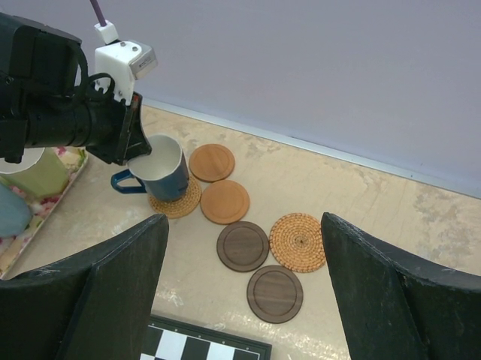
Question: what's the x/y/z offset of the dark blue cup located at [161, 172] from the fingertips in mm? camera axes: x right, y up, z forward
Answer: (-136, 38, 328)

